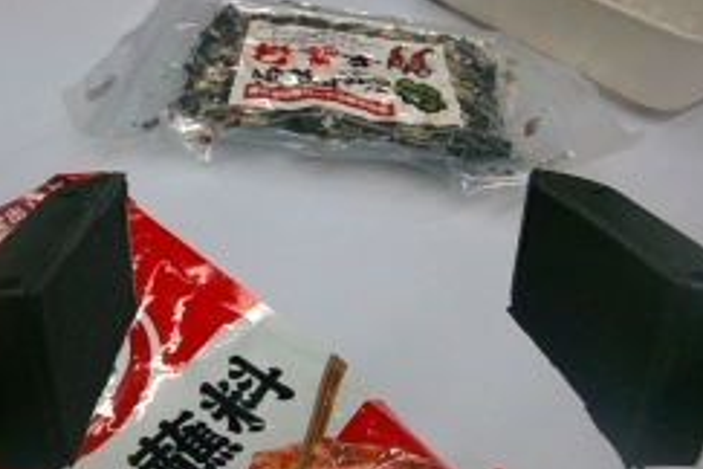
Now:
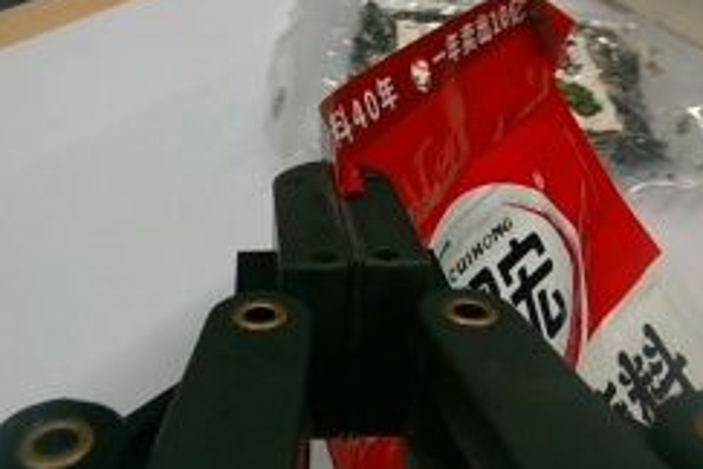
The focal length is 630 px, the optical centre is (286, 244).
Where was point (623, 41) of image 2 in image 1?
[483, 53]
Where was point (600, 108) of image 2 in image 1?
[445, 107]
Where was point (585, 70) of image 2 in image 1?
[436, 75]
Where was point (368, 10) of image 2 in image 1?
[225, 11]
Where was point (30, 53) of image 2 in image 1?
out of view
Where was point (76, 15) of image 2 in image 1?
out of view
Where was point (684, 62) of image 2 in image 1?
[542, 75]
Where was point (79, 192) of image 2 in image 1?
out of view
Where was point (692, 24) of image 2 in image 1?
[554, 42]
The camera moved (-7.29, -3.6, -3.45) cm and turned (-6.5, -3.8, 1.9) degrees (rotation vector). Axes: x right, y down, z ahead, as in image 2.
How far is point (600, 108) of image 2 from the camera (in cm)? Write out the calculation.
Same point in image 1: (445, 107)
Lens distortion: small
With the camera's turn undone = (445, 107) rotated by (6.5, 3.8, -1.9) degrees = (490, 20)
Parallax in x = 490 - 600 = -110 px
Pixels from centre = 490 - 286 = 204 px
Depth = (focal length * move right - pixels from centre * move ahead) / parallax = (630 * (-7.29) - 204 * (-3.45)) / (-110) = (-4592.7 - (-703.8)) / (-110) = -3888.9 / (-110) = 35.4 cm
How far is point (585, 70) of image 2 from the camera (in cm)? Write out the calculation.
Same point in image 1: (436, 75)
Lens distortion: small
With the camera's turn undone = (436, 75) rotated by (6.5, 3.8, -1.9) degrees = (481, -14)
Parallax in x = 481 - 585 = -104 px
Pixels from centre = 481 - 286 = 195 px
Depth = (focal length * move right - pixels from centre * move ahead) / parallax = (630 * (-7.29) - 195 * (-3.45)) / (-104) = (-4592.7 - (-672.75)) / (-104) = -3919.95 / (-104) = 37.7 cm
